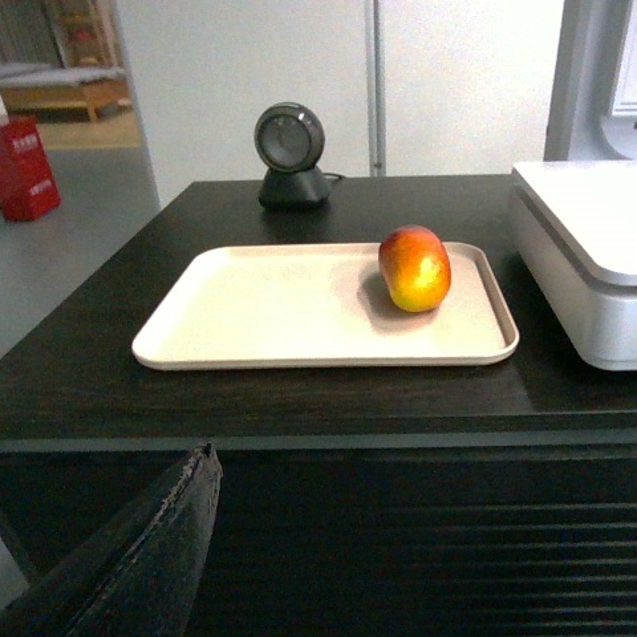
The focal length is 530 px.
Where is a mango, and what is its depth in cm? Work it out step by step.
Position in the image: (413, 266)
Endpoints: (384, 279), (449, 257)
Size in pixels = sqrt((449 - 384)^2 + (279 - 257)^2) = 69 px
Actual size ≈ 5.9 cm
Distance = focal length * actual size / size in pixels = 530 * 5.9 / 69 = 45.3 cm
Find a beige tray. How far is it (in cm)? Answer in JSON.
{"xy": [279, 312], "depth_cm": 47.4}
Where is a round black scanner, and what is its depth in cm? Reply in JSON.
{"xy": [292, 151], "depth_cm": 70.2}
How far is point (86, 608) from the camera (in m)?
0.065
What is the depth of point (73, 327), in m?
0.467
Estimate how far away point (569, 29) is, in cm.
61.1
